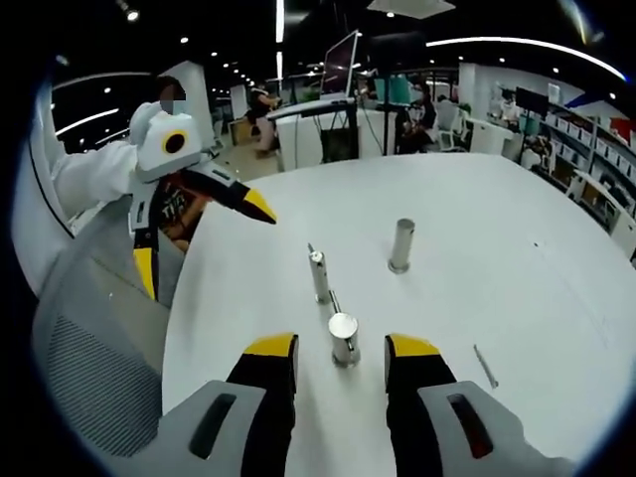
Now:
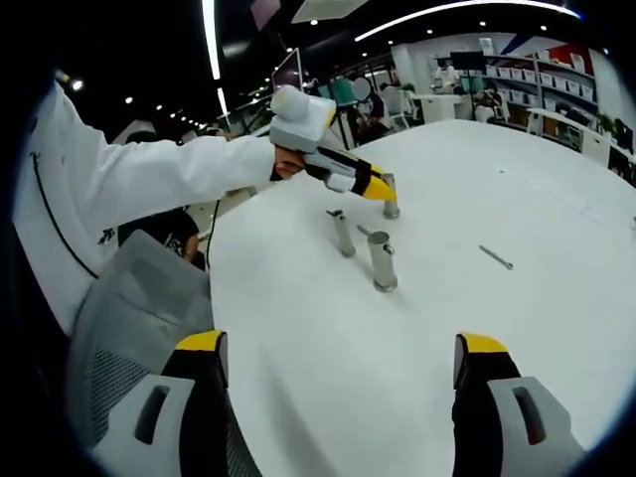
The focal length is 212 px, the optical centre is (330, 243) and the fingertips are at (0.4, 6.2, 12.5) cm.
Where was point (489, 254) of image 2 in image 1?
[480, 360]
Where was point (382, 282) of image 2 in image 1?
[340, 358]
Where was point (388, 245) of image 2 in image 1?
[352, 340]
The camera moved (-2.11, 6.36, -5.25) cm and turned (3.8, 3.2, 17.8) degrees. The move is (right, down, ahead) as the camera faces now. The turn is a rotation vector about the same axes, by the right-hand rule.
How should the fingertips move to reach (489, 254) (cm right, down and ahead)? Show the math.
Match in image 1: (480, 360)
Lens distortion: too large to triangulate
Depth by eye ~ 19.9 cm
Right of the camera ~ 18.9 cm
Down from the camera ~ 1.3 cm
Offset = (right, down, depth) - fingertips = (18.9, 1.3, 19.9) - (0.4, 6.2, 12.5) = (18.5, -4.9, 7.4) cm
If I closed now, would that point be between the fingertips? no
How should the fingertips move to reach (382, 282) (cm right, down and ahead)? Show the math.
Match in image 1: (340, 358)
Lens distortion: too large to triangulate
Depth by eye ~ 20.8 cm
Right of the camera ~ 5.2 cm
Down from the camera ~ 4.0 cm
Offset = (right, down, depth) - fingertips = (5.2, 4.0, 20.8) - (0.4, 6.2, 12.5) = (4.8, -2.2, 8.3) cm
If I closed now, would that point be between the fingertips? no
